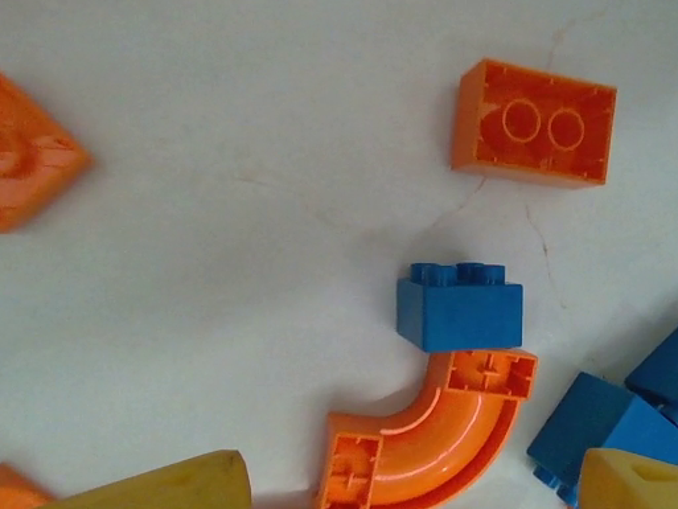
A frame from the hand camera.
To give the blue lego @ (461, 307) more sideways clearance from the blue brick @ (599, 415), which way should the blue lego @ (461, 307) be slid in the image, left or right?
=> left
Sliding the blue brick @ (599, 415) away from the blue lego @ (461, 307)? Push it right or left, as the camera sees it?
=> right
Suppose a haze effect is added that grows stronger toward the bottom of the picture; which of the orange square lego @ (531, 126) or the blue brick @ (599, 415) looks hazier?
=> the blue brick
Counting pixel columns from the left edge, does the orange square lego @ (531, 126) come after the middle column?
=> yes
